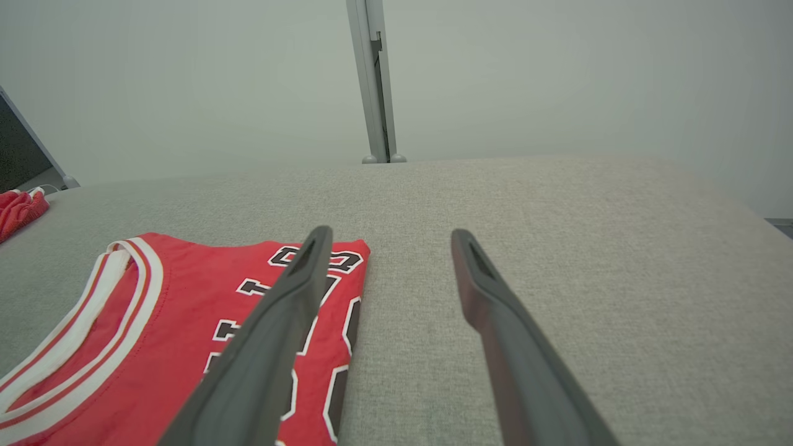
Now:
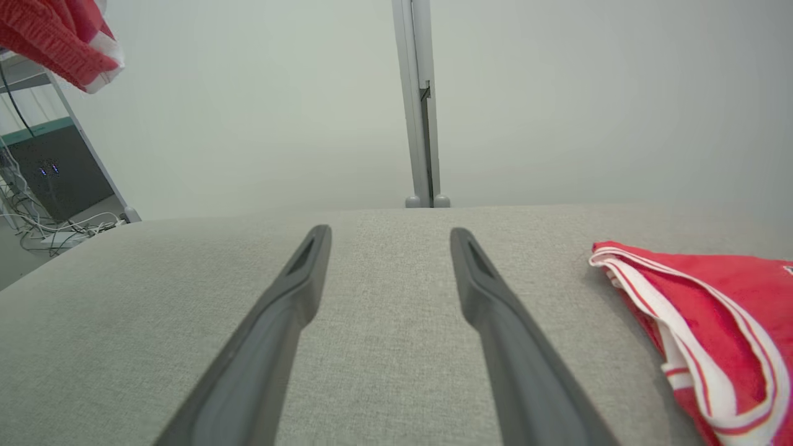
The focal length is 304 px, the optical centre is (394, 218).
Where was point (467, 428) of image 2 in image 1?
[388, 351]
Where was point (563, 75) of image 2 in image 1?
[513, 28]
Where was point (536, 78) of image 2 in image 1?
[487, 31]
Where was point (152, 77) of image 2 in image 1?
[77, 28]
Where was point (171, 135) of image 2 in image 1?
[104, 94]
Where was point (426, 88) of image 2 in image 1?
[377, 40]
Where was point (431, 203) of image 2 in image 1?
[387, 161]
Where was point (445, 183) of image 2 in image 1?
[400, 141]
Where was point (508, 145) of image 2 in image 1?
[461, 101]
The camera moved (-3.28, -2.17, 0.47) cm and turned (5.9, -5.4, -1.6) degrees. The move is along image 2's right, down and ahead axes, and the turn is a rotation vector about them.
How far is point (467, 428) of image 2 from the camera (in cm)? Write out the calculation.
In image 1: (388, 351)
Lens distortion: small
Corrected for the turn = (388, 351) rotated by (-5.9, 5.4, 1.6) degrees = (413, 391)
Shift in x = 413 - 467 = -54 px
Pixels from centre = 413 - 394 = 19 px
Depth = (focal length * move right - pixels from centre * move ahead) / shift = (304 * (-3.28) - 19 * 0.47) / (-54) = (-997.12 - 8.93) / (-54) = -1006.05 / (-54) = 18.6 cm
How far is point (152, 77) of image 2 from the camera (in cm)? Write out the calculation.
In image 1: (77, 28)
Lens distortion: too large to triangulate
Depth: about 72.9 cm
